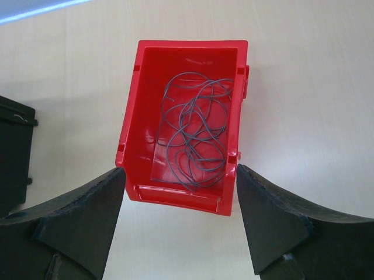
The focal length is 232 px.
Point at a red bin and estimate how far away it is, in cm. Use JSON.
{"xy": [131, 116], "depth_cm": 23.9}
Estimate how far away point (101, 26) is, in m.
0.367
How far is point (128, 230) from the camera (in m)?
0.296
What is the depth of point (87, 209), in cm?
9.4
